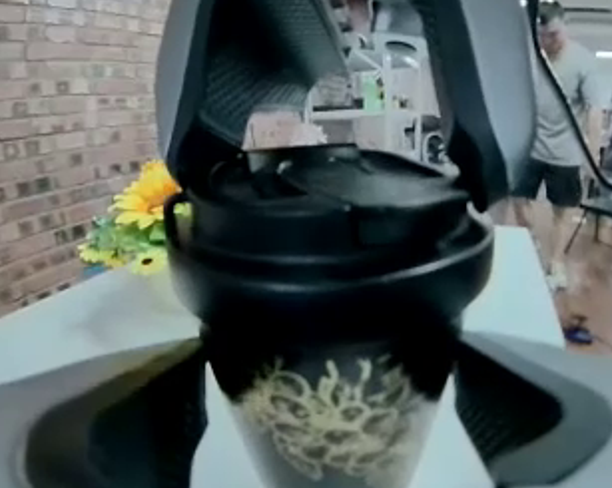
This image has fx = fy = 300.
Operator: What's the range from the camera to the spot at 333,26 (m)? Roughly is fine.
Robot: 0.12 meters
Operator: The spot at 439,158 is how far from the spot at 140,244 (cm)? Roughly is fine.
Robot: 244 centimeters
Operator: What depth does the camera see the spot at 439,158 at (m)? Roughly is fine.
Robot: 2.26 meters
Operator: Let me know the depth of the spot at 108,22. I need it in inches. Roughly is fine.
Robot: 30 inches
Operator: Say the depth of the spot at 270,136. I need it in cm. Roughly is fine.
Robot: 164 centimeters
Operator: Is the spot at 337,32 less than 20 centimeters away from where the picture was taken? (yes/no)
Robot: yes
